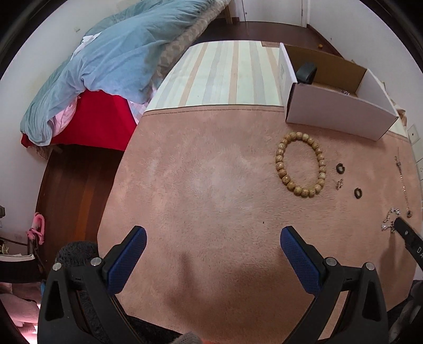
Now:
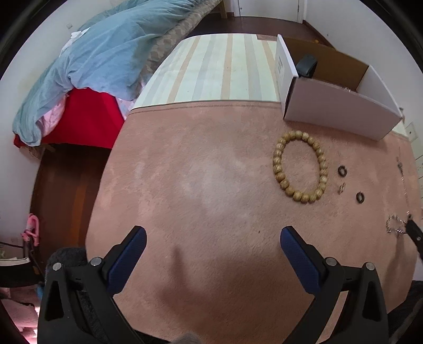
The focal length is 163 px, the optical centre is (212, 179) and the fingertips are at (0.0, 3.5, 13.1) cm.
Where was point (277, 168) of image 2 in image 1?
[279, 165]
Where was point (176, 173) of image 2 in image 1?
[188, 170]
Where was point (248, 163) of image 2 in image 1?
[253, 161]
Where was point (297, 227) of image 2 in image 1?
[297, 220]
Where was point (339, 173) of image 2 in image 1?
[337, 170]
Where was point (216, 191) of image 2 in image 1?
[224, 186]
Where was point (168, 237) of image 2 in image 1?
[179, 227]
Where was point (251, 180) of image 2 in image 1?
[256, 176]
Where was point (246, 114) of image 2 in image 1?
[251, 117]
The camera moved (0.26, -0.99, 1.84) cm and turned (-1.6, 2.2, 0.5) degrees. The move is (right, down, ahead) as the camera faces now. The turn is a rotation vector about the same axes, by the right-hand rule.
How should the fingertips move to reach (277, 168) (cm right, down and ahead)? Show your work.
Match in image 1: (279, 165)
Lens distortion: small
With the camera's turn undone = (279, 165) rotated by (1.6, -2.2, -0.5) degrees = (272, 160)
Disparity in y = 160 − 168 = -8 px, too small to triangulate
Depth by eye ≈ 15.9 cm
Right of the camera ≈ 6.8 cm
Down from the camera ≈ -1.2 cm
Offset = (right, down, depth) − fingertips = (6.8, -1.2, 15.9) − (0.0, 3.5, 13.1) = (6.8, -4.7, 2.8) cm
Between the fingers? no
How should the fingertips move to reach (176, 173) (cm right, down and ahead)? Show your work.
Match in image 1: (188, 170)
Lens distortion: small
With the camera's turn undone = (188, 170) rotated by (1.6, -2.2, -0.5) degrees = (181, 166)
Disparity in y = 166 − 173 = -7 px, too small to triangulate
Depth by eye ≈ 18.0 cm
Right of the camera = (x − centre x) × depth / focal length = (176 − 212) × 18.0 / 163 = -4.0 cm
Down from the camera = (y − centre y) × depth / focal length = (173 − 179) × 18.0 / 163 = -0.7 cm
Offset = (right, down, depth) − fingertips = (-4.0, -0.7, 18.0) − (0.0, 3.5, 13.1) = (-4.0, -4.2, 4.9) cm
Between the fingers? no
